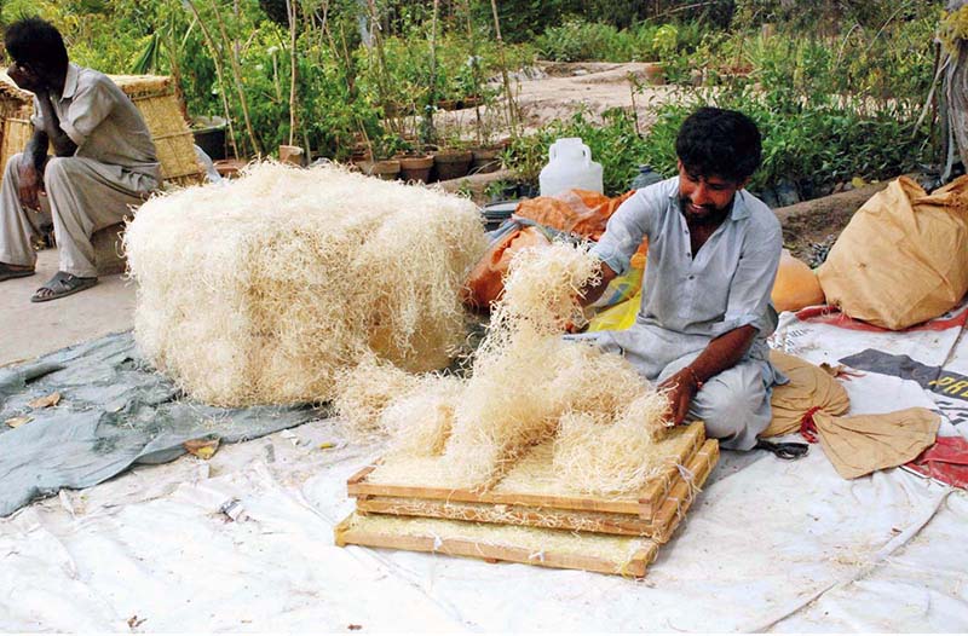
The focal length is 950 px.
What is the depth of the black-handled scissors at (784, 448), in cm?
298.4
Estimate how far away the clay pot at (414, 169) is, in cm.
723.4
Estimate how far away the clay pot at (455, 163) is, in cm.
741.8
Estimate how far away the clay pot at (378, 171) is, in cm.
708.6
